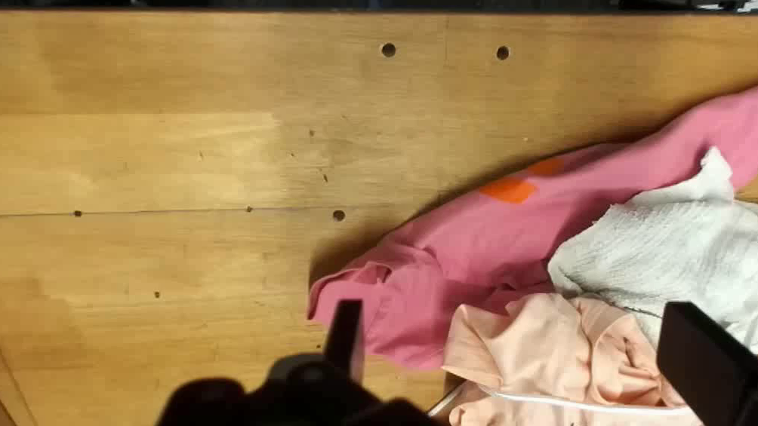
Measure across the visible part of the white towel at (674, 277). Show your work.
Physical span ≈ 13.2 cm
Edges: (644, 332), (729, 182)
Span in pixels = √((729 − 644)² + (332 − 182)²) = 172 px
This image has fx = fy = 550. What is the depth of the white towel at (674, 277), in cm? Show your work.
Distance = focal length × physical span ÷ span in pixels = 550 × 13.2 ÷ 172 = 42.2 cm
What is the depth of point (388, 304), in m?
0.483
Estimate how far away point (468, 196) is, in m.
0.432
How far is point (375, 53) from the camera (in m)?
0.383
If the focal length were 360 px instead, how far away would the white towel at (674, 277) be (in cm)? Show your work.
Distance = focal length × physical span ÷ span in pixels = 360 × 13.2 ÷ 172 = 27.6 cm
